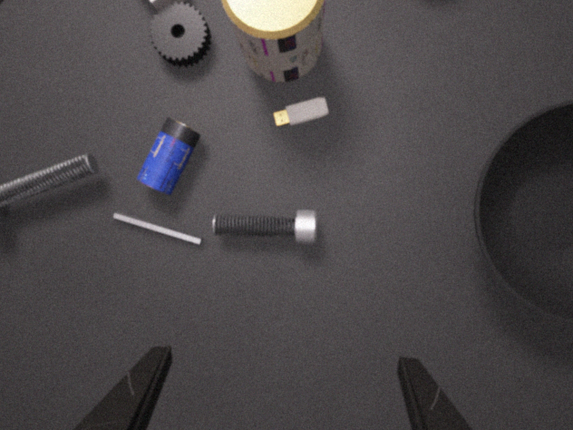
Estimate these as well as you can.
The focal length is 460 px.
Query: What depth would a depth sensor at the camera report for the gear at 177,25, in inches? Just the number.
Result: 16.2
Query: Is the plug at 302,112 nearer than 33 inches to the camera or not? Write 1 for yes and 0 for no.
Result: 1
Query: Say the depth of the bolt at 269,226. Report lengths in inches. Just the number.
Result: 15.8
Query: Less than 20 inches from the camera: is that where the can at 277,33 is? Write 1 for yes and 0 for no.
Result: 1
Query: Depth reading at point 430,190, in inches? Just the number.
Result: 16.4
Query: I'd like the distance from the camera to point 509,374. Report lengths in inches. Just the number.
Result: 16.2
